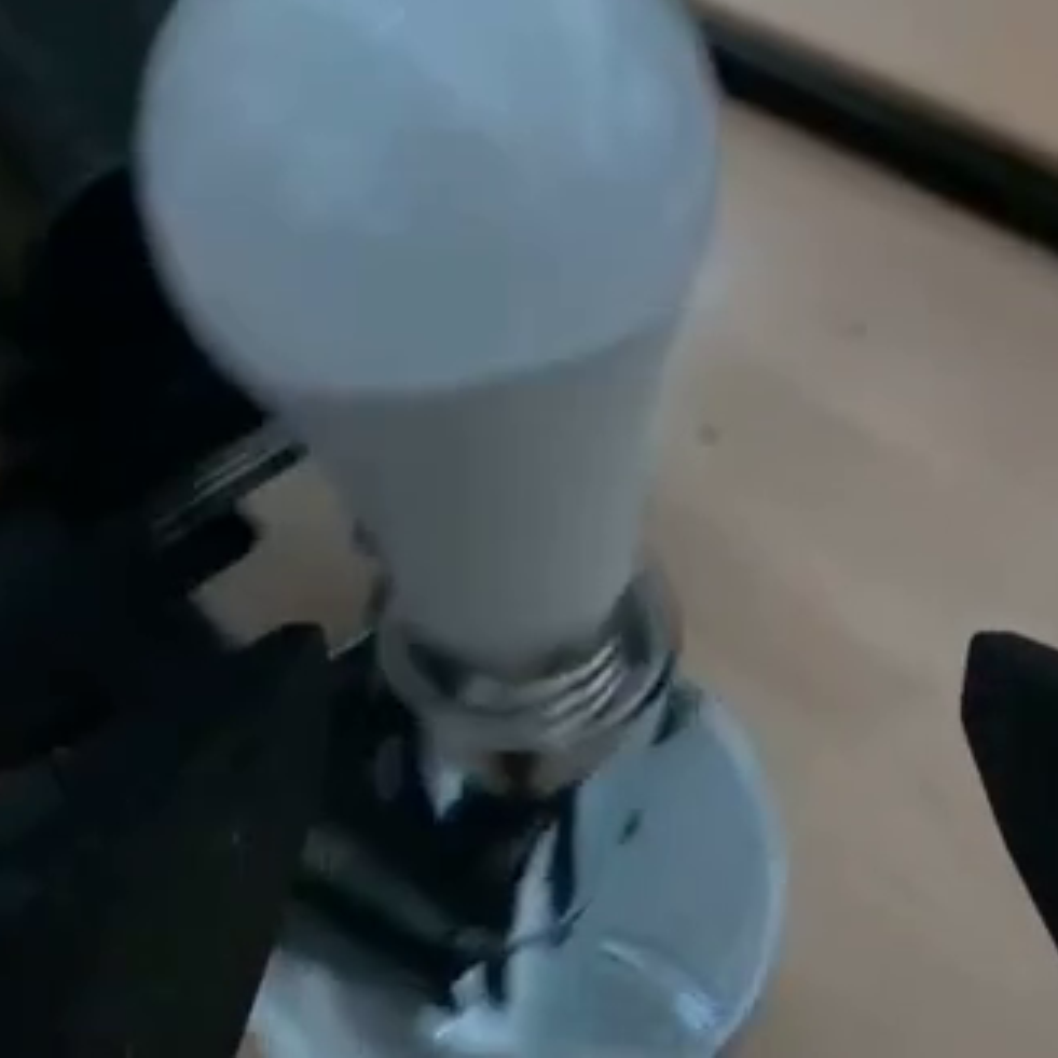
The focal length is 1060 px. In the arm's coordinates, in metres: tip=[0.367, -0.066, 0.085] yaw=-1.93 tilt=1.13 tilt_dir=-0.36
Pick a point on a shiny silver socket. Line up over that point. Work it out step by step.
Shiny silver socket: at (535, 690)
Spot straight below the gripper: (604, 979)
Gap right in the picture ≈ -0.012 m
Gap up in the picture ≈ 0.017 m
Picture right, in the arm's axes = (cos(yaw), sin(yaw)) = (cos(-1.93), sin(-1.93)) = (-0.352, -0.936)
Picture up, in the arm's axes = (-sin(yaw), cos(yaw)) = (0.936, -0.352)
Move = gap right × picture right + gap up × picture up = -0.012 × (-0.352, -0.936) + 0.017 × (0.936, -0.352) = (0.020, 0.005) m
Target = tip + move = (0.367, -0.066) + (0.020, 0.005) = (0.387, -0.061) m
Distance to move = √(0.020² + 0.005²) = 0.021 m
Already lined up (within 0.02 m)? 0.021 ≥ 0.02, so no
